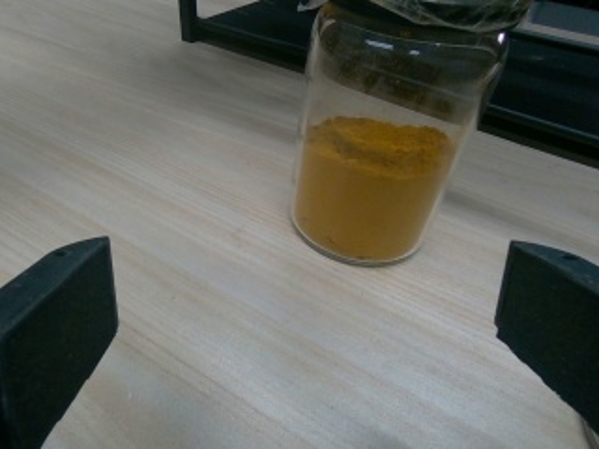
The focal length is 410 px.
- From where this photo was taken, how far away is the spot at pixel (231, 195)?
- 18.1 cm
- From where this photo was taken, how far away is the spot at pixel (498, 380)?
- 13.1 cm
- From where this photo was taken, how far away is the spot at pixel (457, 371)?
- 13.1 cm
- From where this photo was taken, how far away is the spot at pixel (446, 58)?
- 11.0 cm
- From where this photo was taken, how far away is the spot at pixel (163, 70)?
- 27.0 cm
